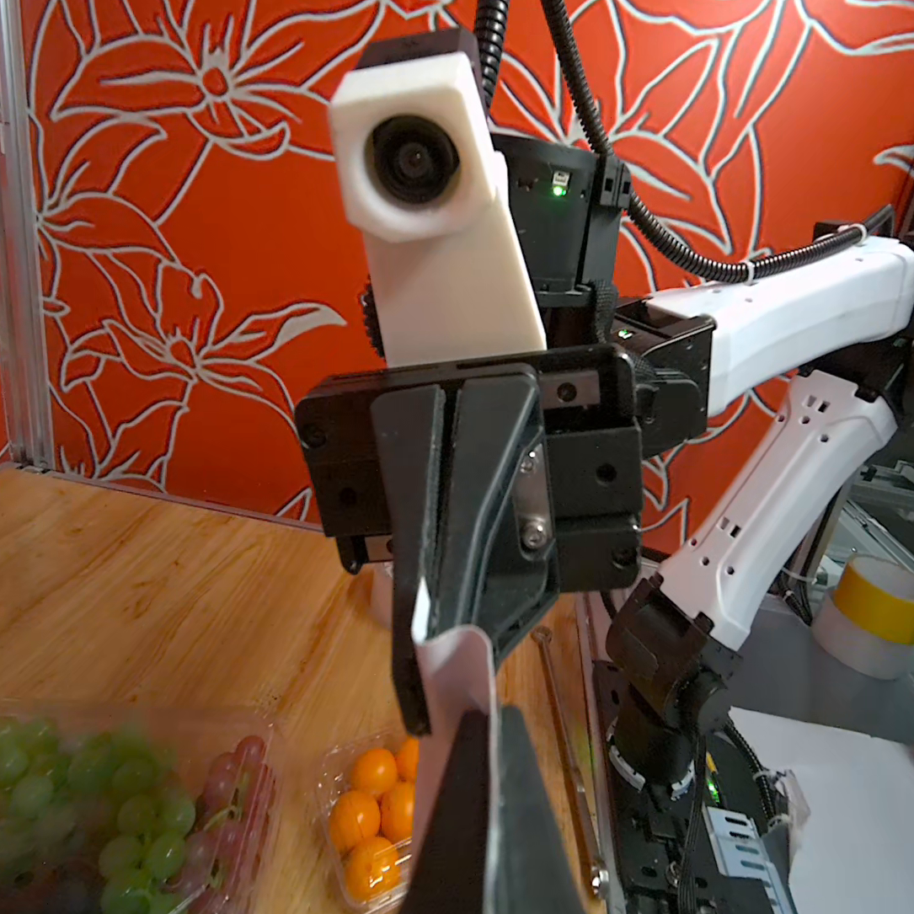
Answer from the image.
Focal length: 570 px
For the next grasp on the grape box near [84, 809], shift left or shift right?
Left
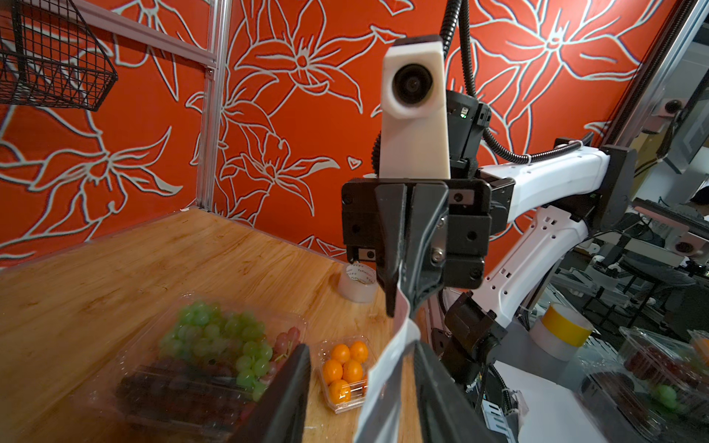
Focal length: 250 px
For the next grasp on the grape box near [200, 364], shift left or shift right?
Left
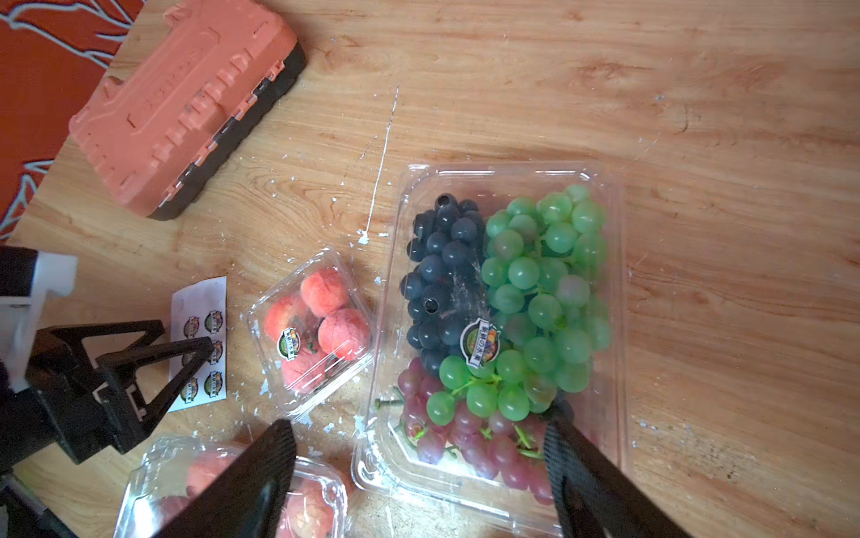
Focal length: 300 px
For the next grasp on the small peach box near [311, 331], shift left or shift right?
Left
